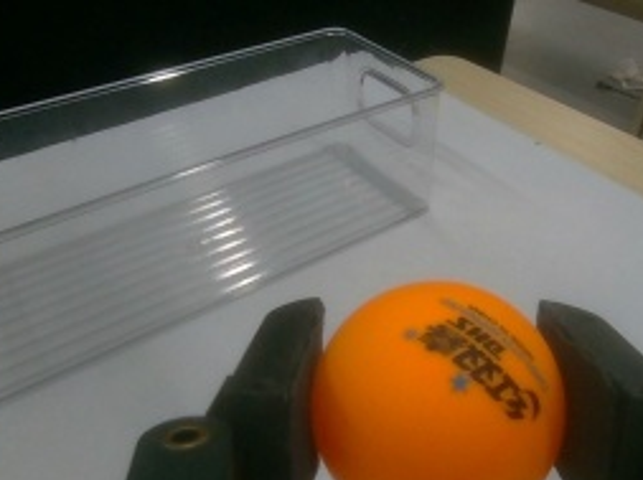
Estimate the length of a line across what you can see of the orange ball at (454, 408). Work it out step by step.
Real size ≈ 3.5 cm
Endpoints: (313, 408), (562, 408)
Size in pixels = 562 - 313 = 249 px
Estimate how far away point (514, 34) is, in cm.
239.7
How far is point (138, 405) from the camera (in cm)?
22.5
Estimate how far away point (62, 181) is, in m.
0.28
